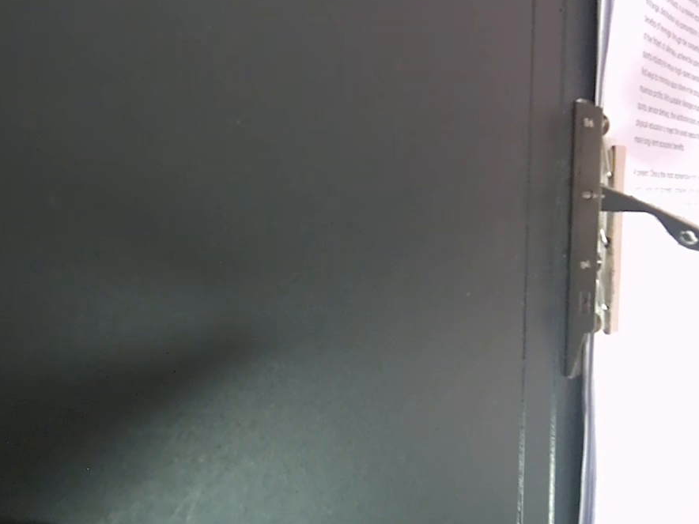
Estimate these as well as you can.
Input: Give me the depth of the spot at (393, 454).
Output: About 5.7 in.
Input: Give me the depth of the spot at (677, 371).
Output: About 11.4 in.
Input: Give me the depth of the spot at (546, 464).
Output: About 8.0 in.
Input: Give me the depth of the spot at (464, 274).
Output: About 6.2 in.
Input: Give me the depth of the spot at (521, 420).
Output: About 7.3 in.
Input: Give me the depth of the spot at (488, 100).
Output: About 6.2 in.
